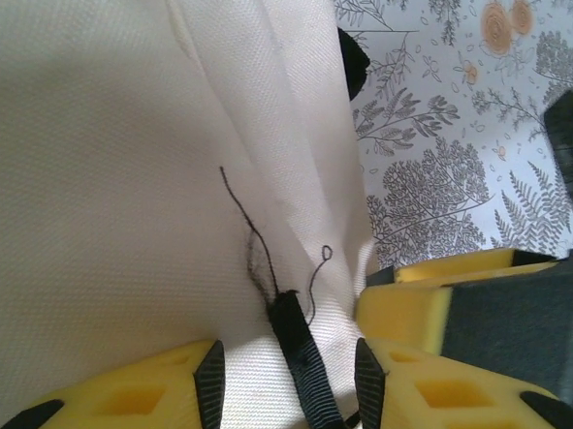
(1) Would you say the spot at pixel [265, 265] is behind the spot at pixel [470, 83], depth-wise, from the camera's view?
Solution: nope
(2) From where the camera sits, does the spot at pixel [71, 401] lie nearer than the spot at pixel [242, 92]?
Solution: yep
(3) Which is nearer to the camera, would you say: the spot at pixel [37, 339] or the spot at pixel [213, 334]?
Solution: the spot at pixel [37, 339]
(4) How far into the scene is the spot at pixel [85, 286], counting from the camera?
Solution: 8.1 cm
